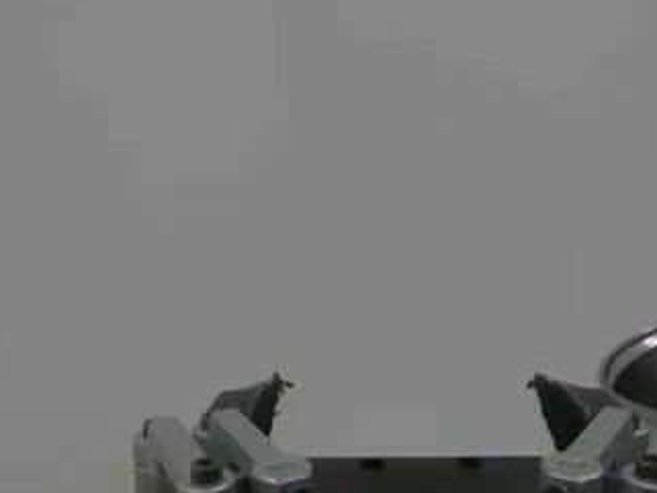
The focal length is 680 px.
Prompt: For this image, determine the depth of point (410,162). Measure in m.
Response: Point (410,162) sits about 0.636 m away.

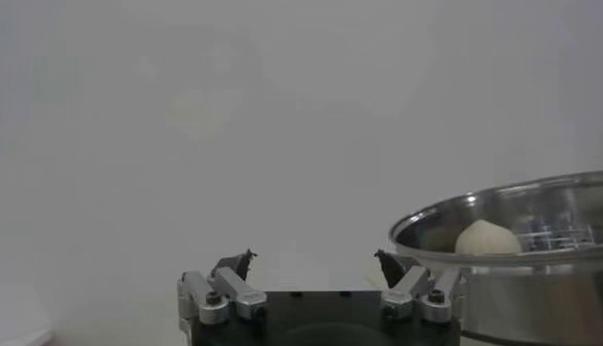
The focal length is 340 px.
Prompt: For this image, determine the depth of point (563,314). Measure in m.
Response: Point (563,314) sits about 0.230 m away.

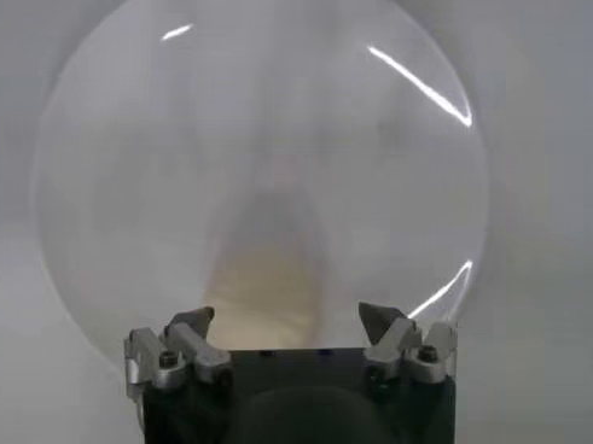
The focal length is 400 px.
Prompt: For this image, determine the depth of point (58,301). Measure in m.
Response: Point (58,301) sits about 0.261 m away.

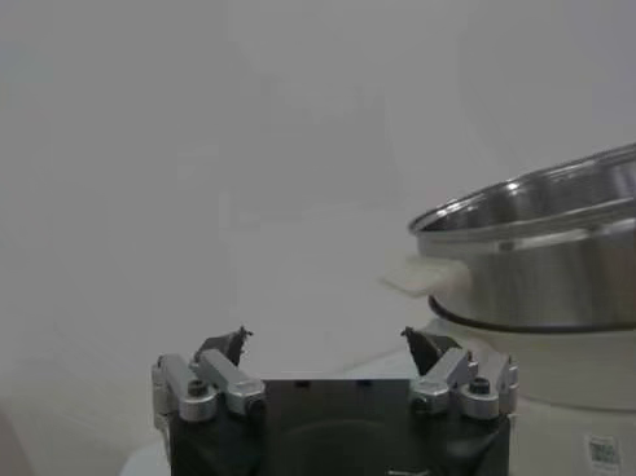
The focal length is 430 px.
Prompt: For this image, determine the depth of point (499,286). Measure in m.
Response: Point (499,286) sits about 0.278 m away.

